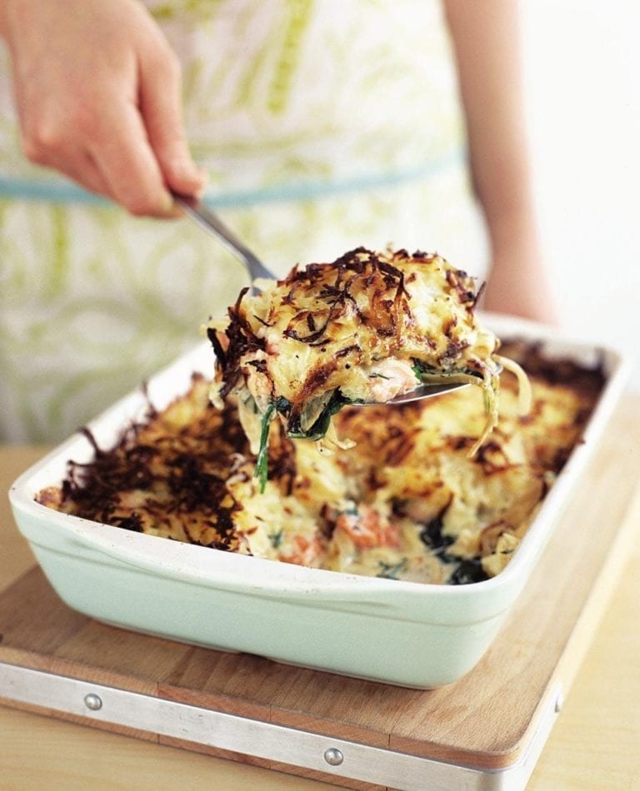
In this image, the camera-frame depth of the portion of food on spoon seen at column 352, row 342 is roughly 0.656 meters.
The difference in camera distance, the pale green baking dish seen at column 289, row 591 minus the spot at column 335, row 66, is -0.335 meters.
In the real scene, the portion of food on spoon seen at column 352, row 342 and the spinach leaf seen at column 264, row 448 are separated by 0.060 meters, point to point.
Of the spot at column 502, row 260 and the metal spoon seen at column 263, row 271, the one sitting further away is the spot at column 502, row 260.
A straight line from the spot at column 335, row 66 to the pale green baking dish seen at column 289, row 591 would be 0.429 meters long.
